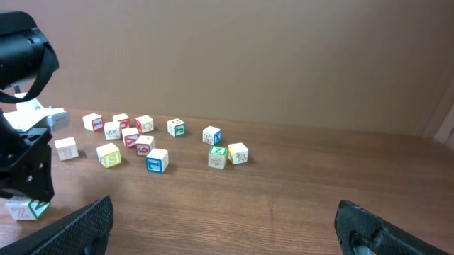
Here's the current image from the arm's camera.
[request] If I nudge the bird cube near column 109, row 156 horizontally to increase its separation from the gripper, does it move left or right?
[reply] Left
[request] A card covers exactly one half of the image, left or right. Which half must it be if the blue-lettered cube near column 157, row 160 is showing?
[reply] Right
